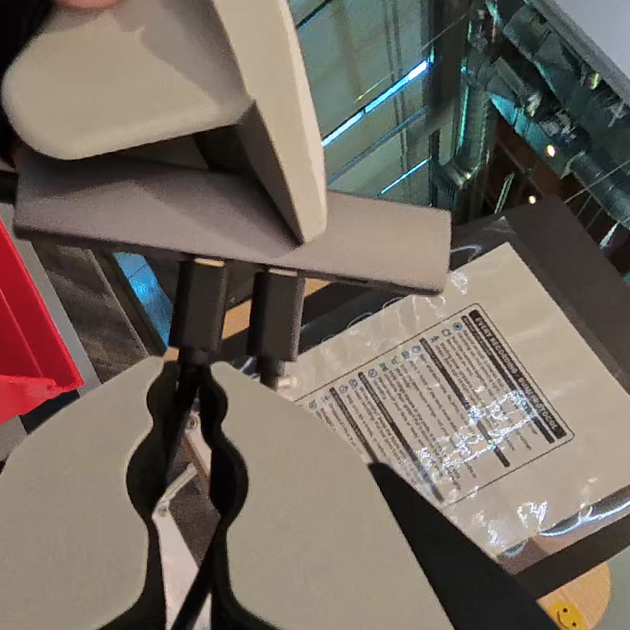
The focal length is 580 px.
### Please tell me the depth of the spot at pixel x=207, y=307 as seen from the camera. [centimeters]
It's about 13.4 cm away.

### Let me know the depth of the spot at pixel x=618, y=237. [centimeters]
About 495.0 cm from the camera.

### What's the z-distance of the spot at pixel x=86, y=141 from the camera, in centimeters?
Looks like 11.2 cm.

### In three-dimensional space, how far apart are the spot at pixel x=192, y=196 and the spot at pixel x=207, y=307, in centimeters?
approx 2.6 cm

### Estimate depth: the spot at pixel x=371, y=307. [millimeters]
Close to 509 mm.

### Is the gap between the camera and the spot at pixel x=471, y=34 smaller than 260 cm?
No.

